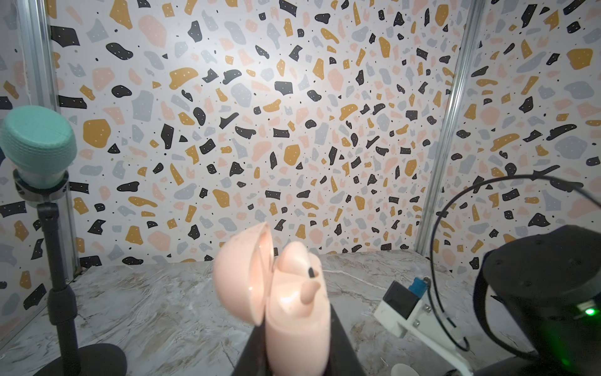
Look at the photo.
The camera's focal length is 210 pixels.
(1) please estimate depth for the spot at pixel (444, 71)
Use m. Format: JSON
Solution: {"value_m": 0.778}
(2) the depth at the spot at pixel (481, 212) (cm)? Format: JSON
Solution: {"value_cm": 74.5}
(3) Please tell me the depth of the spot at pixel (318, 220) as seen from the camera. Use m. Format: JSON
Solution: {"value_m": 0.776}
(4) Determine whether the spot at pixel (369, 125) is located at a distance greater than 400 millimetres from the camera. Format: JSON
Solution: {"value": true}
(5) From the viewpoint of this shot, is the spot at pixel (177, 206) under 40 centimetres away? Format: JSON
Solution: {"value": false}
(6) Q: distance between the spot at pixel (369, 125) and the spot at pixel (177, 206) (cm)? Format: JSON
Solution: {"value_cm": 66.8}
